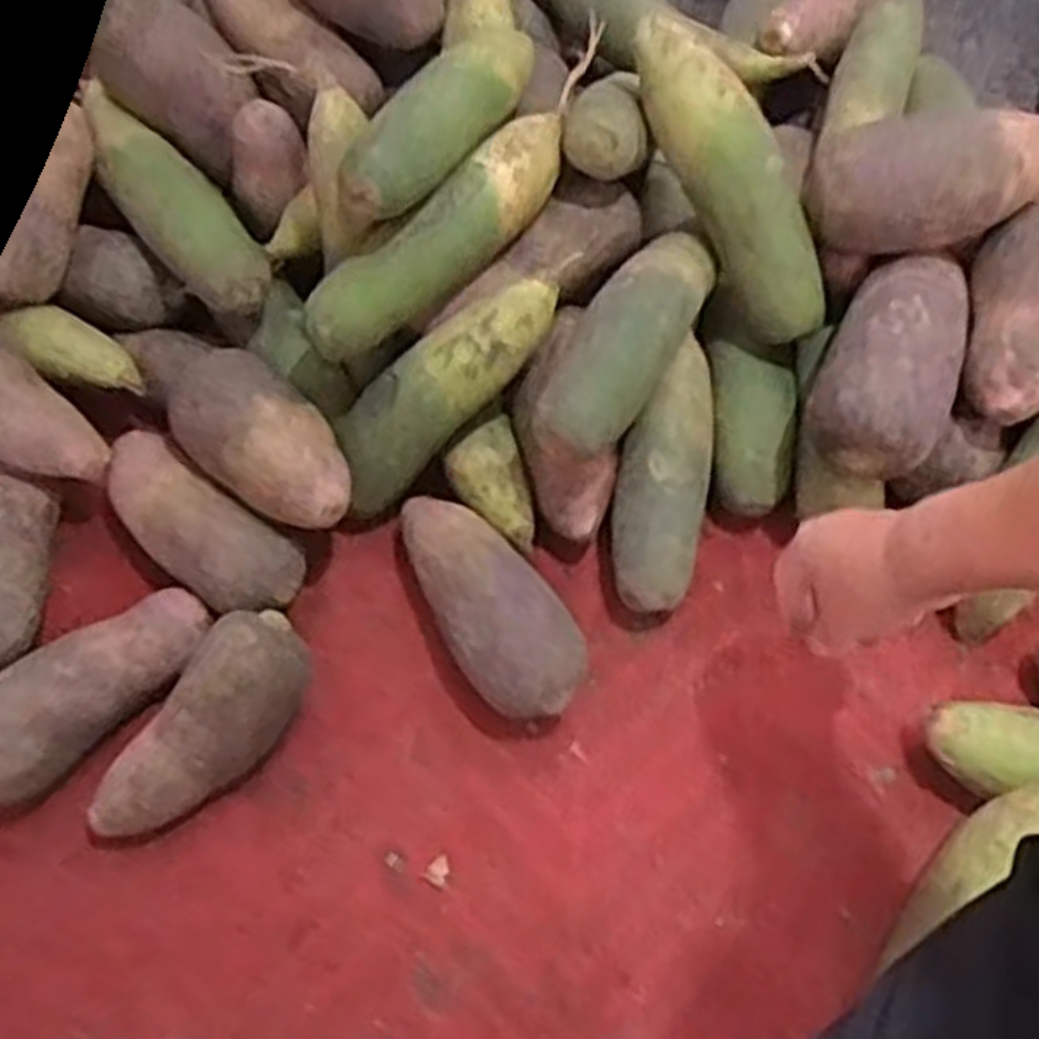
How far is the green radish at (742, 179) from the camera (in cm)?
66.0
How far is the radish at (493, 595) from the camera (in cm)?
67.5
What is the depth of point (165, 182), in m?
0.683
